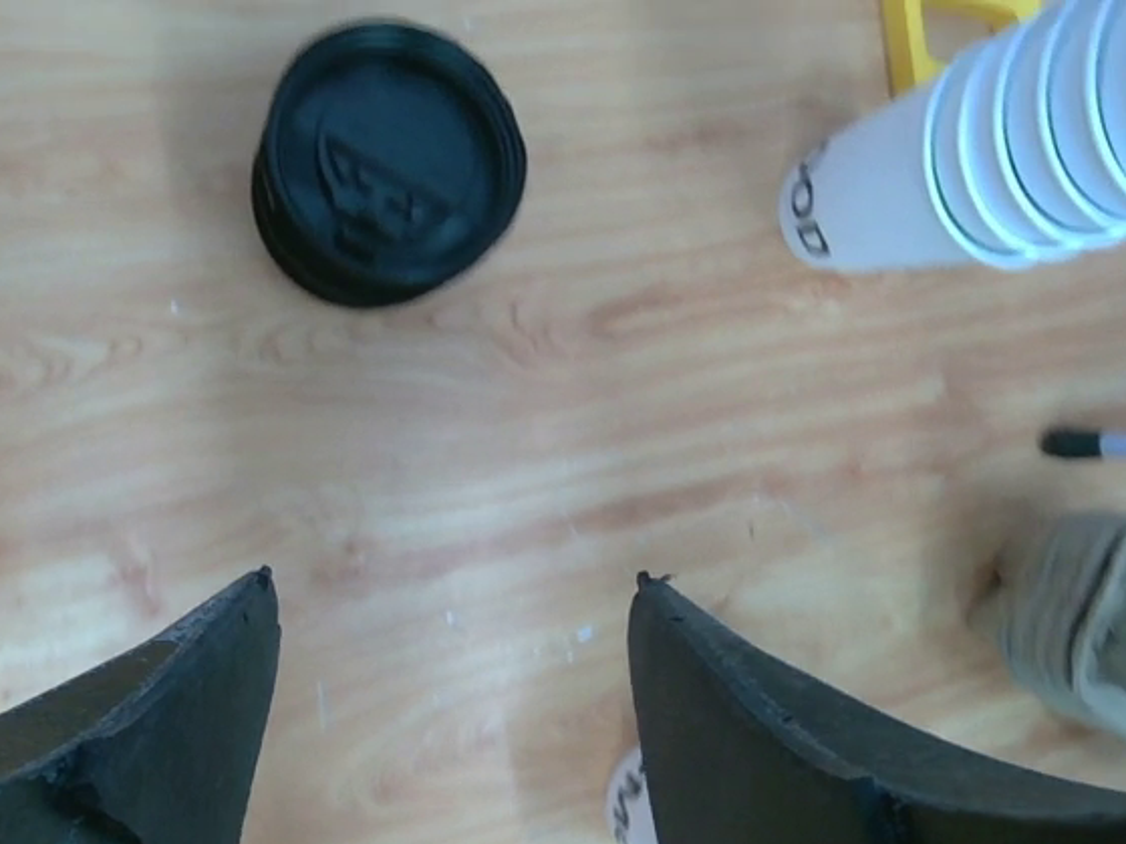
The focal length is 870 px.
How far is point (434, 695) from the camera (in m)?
0.41
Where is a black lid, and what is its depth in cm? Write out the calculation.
Position in the image: (393, 160)
Edge pixels: (264, 132), (515, 205)
Size in pixels = √((515 - 264)² + (205 - 132)²) = 261 px
True size ≈ 9.3 cm
Distance = focal length × true size / size in pixels = 870 × 9.3 / 261 = 31.0 cm
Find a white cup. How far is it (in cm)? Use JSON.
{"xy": [1040, 172], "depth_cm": 29.9}
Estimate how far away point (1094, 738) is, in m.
0.54
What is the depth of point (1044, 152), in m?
0.29
